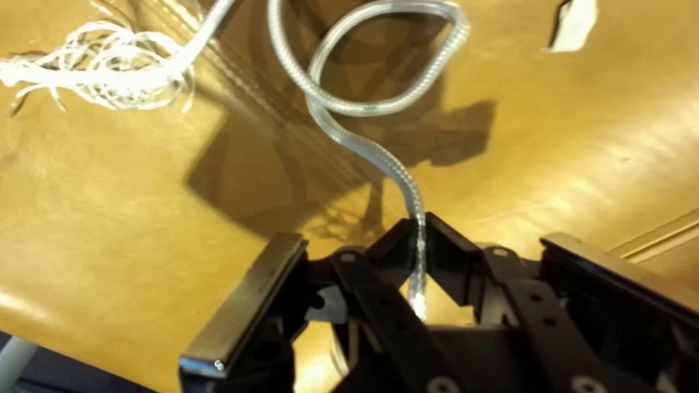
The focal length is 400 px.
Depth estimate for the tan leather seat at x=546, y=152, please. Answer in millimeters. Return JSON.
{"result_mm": 229}
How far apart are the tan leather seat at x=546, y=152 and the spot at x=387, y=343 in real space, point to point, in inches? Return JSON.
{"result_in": 7.5}
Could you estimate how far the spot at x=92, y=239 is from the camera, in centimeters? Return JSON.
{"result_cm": 23.1}
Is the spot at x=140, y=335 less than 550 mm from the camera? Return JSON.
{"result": true}
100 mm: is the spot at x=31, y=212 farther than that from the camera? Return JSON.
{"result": true}
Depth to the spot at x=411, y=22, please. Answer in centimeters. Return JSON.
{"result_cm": 19.0}
